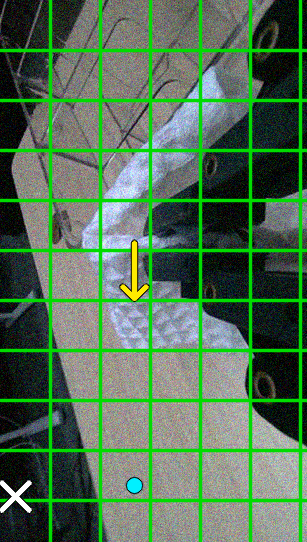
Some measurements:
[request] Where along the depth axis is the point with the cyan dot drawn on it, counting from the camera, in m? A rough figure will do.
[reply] 0.29 m
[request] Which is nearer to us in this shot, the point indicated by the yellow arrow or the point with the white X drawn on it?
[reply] the point indicated by the yellow arrow
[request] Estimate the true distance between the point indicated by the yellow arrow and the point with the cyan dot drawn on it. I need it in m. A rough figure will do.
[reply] 0.26 m
